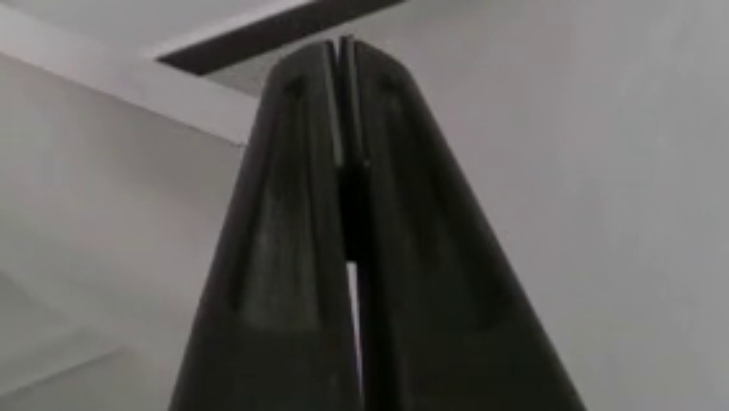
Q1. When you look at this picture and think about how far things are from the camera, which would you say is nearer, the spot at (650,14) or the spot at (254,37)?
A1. the spot at (254,37)

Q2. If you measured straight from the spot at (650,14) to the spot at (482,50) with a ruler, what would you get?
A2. 0.221 m

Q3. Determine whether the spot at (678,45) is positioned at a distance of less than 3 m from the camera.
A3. yes

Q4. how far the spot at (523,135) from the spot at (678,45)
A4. 0.235 m

